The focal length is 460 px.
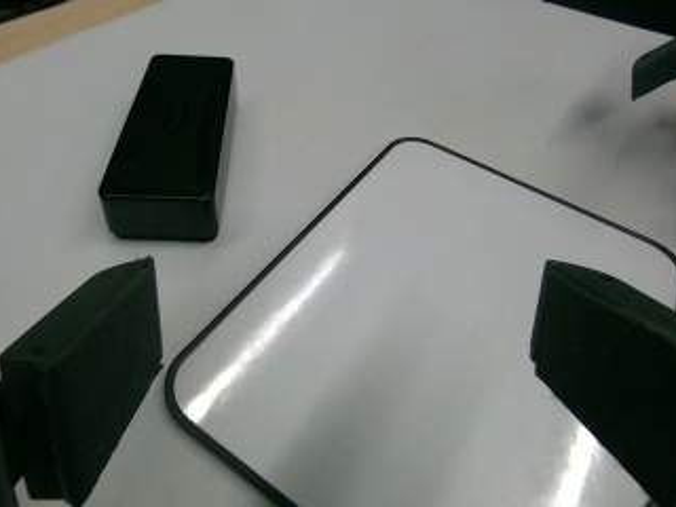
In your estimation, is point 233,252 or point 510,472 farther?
point 233,252

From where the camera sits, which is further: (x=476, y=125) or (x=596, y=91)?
(x=596, y=91)

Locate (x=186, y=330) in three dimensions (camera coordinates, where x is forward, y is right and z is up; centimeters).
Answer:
(17.8, -6.0, -3.1)

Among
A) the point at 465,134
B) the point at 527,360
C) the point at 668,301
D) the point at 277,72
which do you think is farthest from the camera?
the point at 277,72

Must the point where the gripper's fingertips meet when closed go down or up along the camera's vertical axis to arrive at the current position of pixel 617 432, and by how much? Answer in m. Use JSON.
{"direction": "down", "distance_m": 0.023}

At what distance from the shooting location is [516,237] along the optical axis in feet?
0.762

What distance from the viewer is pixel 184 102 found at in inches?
9.16

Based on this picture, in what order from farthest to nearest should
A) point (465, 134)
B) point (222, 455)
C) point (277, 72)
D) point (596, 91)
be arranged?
1. point (596, 91)
2. point (277, 72)
3. point (465, 134)
4. point (222, 455)

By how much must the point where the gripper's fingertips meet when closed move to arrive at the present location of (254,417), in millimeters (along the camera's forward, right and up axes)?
(45, -32, -51)

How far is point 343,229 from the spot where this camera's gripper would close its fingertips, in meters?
0.110

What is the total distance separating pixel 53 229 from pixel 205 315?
0.289ft

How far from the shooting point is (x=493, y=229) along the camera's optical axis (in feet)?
0.768

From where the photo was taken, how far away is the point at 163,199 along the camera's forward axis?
7.43 inches

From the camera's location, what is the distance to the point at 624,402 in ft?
0.254

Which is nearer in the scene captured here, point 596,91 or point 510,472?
point 510,472

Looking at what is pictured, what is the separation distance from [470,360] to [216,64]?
20.8 centimetres

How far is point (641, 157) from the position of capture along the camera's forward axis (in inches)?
11.79

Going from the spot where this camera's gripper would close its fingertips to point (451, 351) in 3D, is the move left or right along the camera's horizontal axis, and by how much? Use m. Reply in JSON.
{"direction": "right", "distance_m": 0.042}

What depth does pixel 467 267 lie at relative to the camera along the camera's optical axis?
0.706ft

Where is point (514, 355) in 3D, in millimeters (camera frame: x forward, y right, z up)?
(188, 70, -41)

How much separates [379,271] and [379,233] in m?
0.023

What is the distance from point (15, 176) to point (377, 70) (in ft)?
0.795

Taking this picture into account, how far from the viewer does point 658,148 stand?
30.8 cm

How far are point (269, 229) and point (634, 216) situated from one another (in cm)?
19.9

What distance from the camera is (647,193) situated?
276 mm

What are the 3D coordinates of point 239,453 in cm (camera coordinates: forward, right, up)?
(15.0, -3.3, -6.7)
